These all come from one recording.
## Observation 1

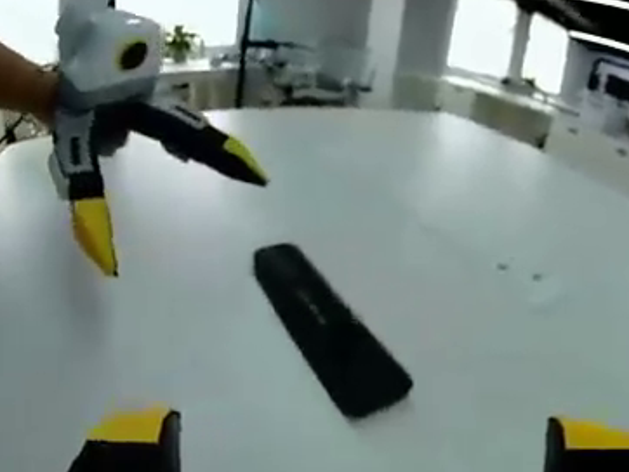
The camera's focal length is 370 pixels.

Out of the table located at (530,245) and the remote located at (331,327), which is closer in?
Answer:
the remote
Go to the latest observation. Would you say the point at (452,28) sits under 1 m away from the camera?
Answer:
nope
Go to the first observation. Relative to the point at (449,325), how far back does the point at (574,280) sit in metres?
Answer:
about 0.054 m
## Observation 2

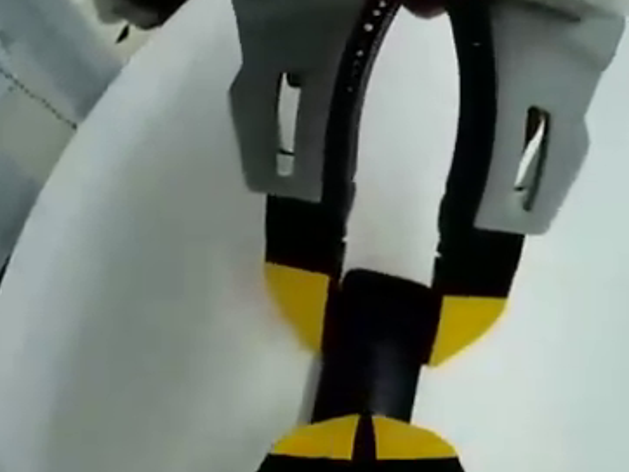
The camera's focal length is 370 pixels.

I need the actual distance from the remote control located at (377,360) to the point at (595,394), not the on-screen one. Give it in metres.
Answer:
about 0.121 m
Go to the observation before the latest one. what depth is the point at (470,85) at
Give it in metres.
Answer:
about 2.886 m
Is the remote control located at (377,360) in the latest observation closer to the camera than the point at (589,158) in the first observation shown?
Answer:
yep
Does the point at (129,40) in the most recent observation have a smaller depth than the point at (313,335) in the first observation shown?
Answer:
nope
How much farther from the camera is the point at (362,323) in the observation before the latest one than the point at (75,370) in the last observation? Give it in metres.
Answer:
0.093 m
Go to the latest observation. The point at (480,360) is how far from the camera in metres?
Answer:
about 0.143 m
